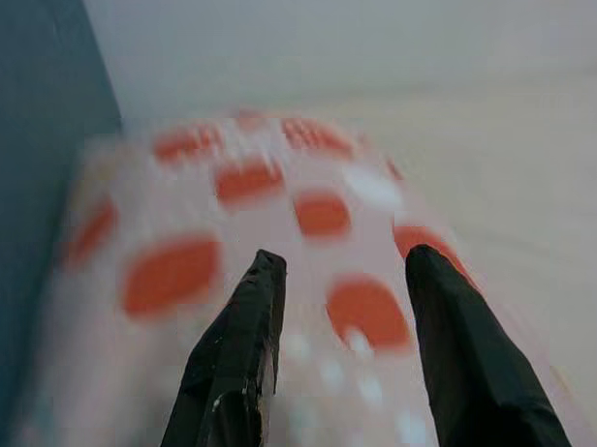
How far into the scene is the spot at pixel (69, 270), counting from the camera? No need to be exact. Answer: 11 inches.
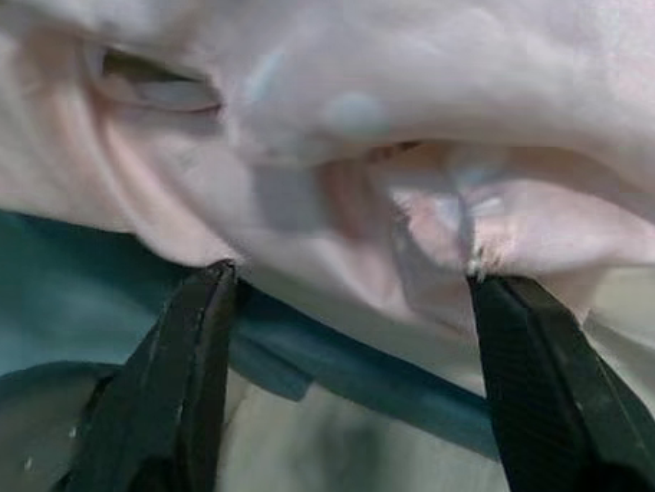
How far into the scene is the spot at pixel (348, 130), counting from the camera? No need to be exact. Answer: 3 inches.
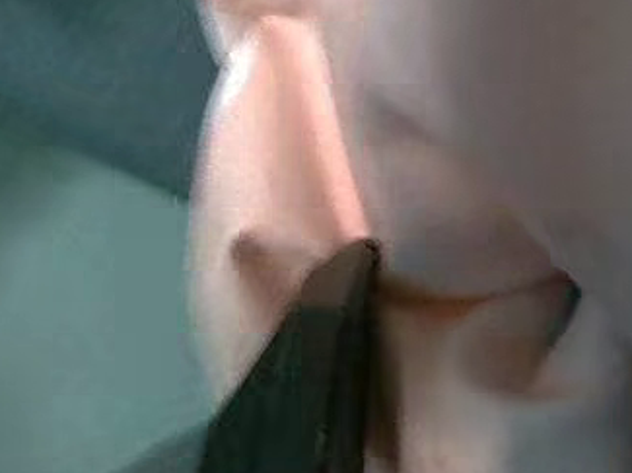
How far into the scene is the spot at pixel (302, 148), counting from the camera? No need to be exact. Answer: 4 inches.
